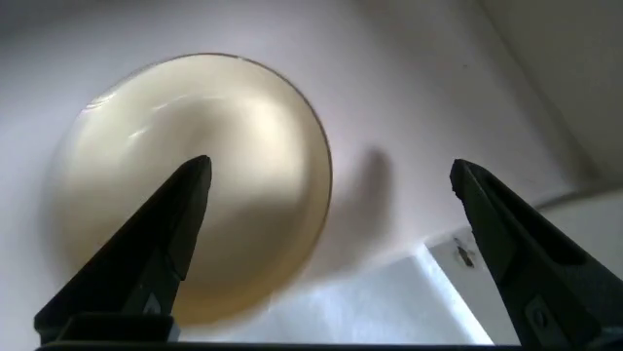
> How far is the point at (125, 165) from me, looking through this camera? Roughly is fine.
17 cm or so.
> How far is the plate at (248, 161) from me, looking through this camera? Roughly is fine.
18 cm or so.
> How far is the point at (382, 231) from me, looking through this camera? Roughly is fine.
17 cm or so.
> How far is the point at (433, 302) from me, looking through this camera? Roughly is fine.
50 cm or so.
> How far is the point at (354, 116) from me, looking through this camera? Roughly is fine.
19 cm or so.
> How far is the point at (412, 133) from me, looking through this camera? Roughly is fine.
19 cm or so.
